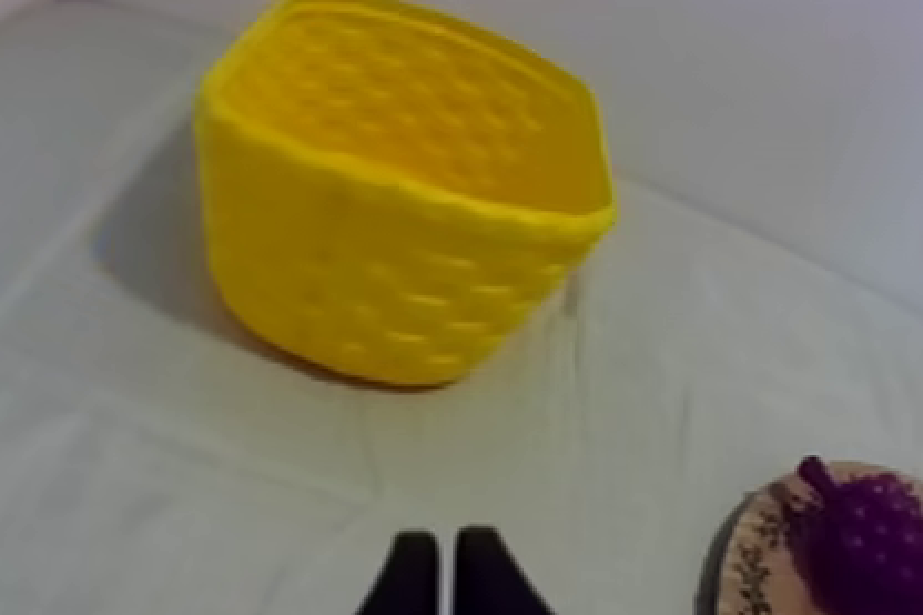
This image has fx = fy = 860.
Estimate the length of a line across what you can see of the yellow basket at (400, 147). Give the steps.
Physical span ≈ 17.9 cm
Opposite edges: (196, 113), (572, 268)
Span in pixels = √((572 - 196)² + (268 - 113)²) = 407 px
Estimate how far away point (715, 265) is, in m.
0.623
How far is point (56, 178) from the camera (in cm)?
47.4
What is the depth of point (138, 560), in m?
0.321
